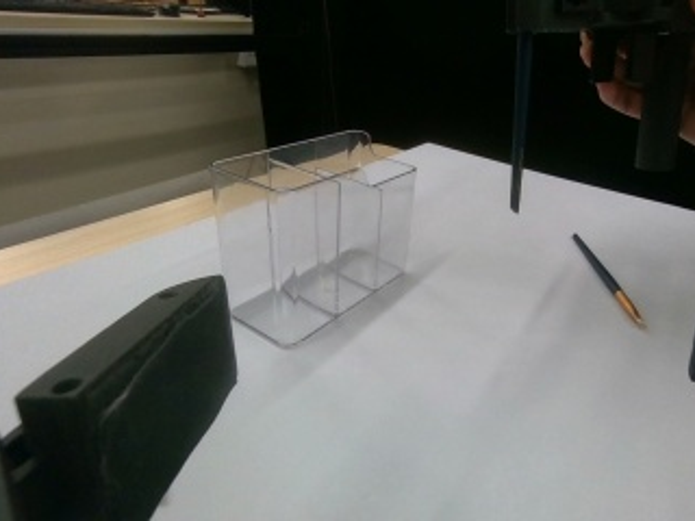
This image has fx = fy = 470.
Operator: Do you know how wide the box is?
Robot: 13.0 centimeters
